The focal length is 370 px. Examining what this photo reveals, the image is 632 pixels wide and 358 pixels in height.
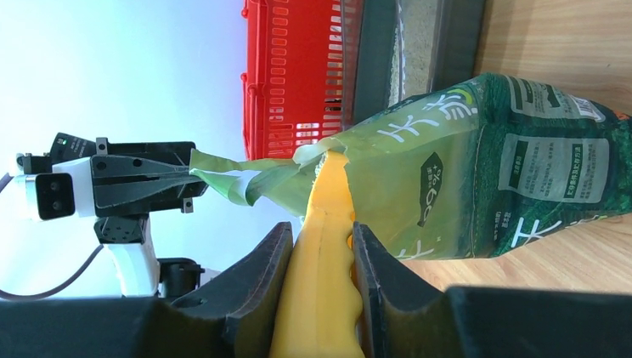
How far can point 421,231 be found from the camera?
0.22 m

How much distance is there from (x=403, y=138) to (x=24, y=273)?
1141 millimetres

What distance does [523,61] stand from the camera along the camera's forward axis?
1.177 feet

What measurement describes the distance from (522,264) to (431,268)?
0.18m

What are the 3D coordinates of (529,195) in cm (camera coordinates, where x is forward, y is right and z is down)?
(24.9, 14.8, 1.1)

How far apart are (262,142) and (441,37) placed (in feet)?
1.17

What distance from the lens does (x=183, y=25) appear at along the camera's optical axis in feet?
2.78

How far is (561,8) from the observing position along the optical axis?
31.8 centimetres

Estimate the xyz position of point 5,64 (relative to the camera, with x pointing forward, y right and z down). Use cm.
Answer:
(79.3, -67.1, -24.8)

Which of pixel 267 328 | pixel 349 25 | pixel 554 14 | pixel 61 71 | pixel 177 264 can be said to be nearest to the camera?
pixel 267 328

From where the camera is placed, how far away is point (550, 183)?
9.68 inches

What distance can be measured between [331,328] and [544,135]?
22.4 cm

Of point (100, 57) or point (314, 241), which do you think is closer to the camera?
point (314, 241)

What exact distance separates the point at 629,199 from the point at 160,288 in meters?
0.69

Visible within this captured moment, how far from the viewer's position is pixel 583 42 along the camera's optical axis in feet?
0.98

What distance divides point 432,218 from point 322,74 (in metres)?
0.47

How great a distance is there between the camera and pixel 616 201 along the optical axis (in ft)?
0.82

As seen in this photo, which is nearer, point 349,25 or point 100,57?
point 349,25

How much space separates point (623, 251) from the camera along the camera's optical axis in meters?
0.27

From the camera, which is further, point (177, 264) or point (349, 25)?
point (177, 264)

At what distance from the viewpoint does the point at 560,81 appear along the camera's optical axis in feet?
1.05

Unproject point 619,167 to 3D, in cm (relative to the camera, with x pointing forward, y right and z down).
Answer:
(24.4, 20.7, -0.8)

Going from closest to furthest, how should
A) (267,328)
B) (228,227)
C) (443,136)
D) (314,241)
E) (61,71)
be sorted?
(267,328) < (314,241) < (443,136) < (61,71) < (228,227)
